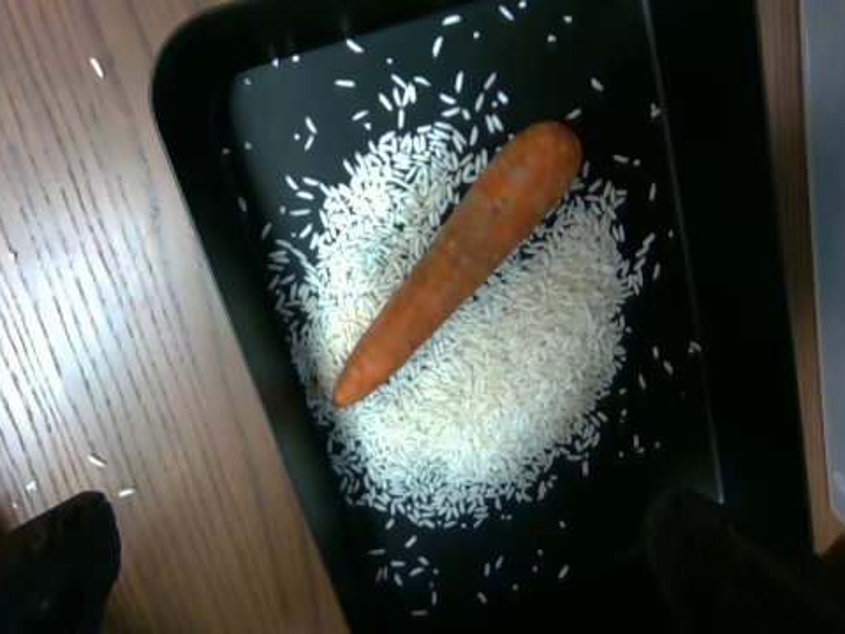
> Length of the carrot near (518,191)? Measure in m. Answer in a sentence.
End to end, the carrot near (518,191) spans about 0.128 m.
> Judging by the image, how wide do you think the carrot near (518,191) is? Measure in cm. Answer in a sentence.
The carrot near (518,191) is approximately 2.2 cm in width.
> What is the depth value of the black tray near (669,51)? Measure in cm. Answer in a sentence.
Along the camera's viewing axis, the black tray near (669,51) is 21.0 cm out.
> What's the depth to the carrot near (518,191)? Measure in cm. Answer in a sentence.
The carrot near (518,191) lies at roughly 19.3 cm from the camera.
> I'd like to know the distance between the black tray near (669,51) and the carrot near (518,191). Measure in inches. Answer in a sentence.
Taking depth into account, the black tray near (669,51) and the carrot near (518,191) are 3.3 in apart.
